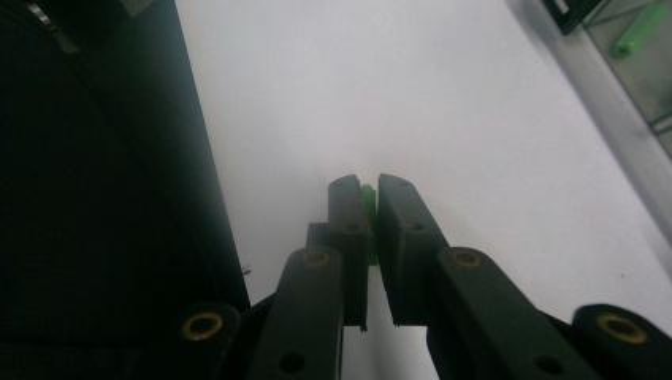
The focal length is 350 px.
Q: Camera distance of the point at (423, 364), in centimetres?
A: Approximately 11.3 cm
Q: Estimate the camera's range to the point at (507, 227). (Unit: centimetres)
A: Approximately 12.1 cm
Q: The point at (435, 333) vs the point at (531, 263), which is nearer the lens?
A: The point at (435, 333)
